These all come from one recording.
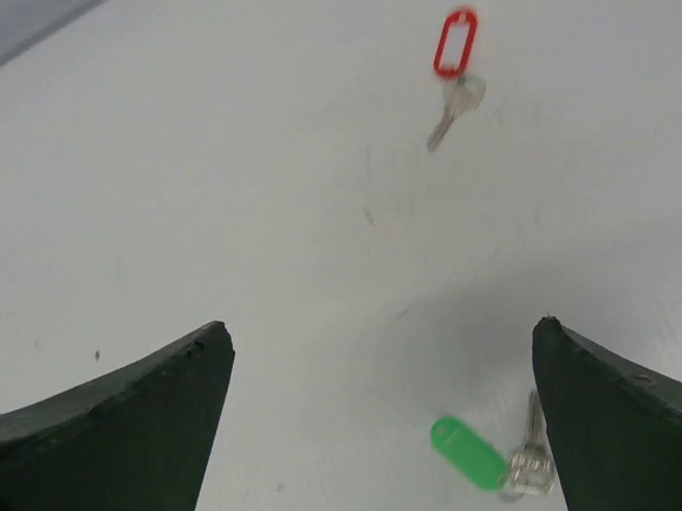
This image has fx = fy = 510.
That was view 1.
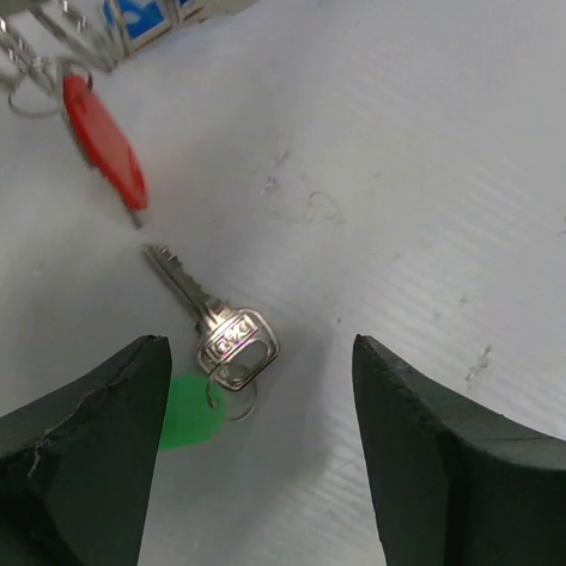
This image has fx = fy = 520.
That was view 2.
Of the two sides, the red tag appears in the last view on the left.
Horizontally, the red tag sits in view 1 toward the right.
